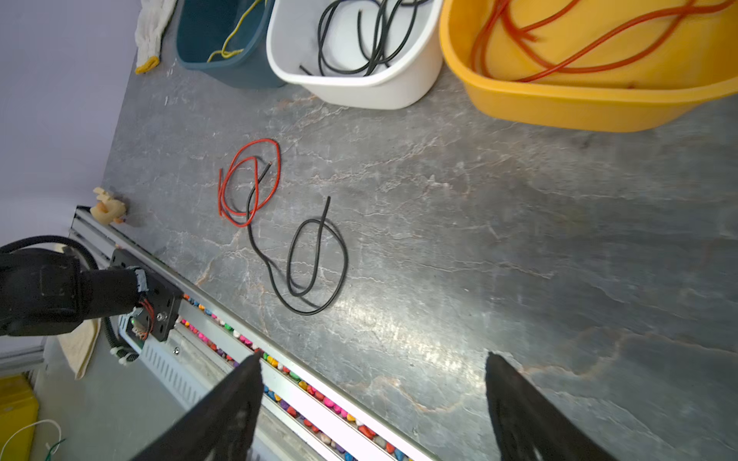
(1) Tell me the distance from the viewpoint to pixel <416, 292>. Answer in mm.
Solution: 221 mm
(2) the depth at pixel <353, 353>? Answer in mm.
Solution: 240 mm
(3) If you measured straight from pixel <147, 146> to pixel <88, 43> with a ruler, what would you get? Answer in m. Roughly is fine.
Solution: 0.24 m
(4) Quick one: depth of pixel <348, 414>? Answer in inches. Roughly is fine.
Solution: 10 in
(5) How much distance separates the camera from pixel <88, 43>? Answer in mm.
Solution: 480 mm
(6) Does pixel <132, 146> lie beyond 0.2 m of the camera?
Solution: Yep
